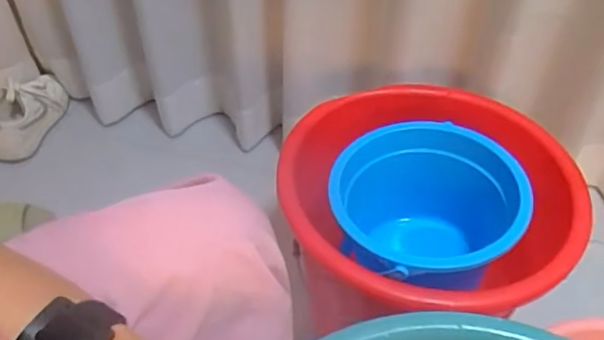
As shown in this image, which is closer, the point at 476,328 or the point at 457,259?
the point at 476,328

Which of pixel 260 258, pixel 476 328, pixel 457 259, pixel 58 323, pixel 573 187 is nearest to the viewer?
pixel 58 323

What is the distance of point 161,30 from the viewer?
1.011 m

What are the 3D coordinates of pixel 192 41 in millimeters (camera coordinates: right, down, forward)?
(-200, -234, 1022)

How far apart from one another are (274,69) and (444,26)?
0.315 metres

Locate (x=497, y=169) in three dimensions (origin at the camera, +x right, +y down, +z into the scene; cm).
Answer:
(22.5, 0.0, 64.5)

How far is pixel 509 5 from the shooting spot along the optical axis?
951mm

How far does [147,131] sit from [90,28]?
21.4 cm

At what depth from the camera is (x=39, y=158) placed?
106.4 centimetres

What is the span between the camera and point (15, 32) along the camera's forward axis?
1.041 meters

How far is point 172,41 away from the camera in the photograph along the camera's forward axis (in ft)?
3.365

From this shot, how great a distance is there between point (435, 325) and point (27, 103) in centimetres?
91.9

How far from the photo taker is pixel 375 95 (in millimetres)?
731

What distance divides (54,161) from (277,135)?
1.406 feet

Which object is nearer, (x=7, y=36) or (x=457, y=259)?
(x=457, y=259)

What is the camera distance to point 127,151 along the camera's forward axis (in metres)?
1.098

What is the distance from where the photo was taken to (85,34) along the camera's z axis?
1.017m

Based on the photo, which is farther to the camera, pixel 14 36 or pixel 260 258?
pixel 14 36

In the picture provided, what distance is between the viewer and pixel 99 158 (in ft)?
3.569

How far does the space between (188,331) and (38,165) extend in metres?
0.844

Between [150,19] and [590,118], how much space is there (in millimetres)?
774

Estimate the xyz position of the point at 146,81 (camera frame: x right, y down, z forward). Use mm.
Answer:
(-300, -172, 1083)

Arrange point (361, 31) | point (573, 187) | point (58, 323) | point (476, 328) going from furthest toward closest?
point (361, 31) → point (573, 187) → point (476, 328) → point (58, 323)
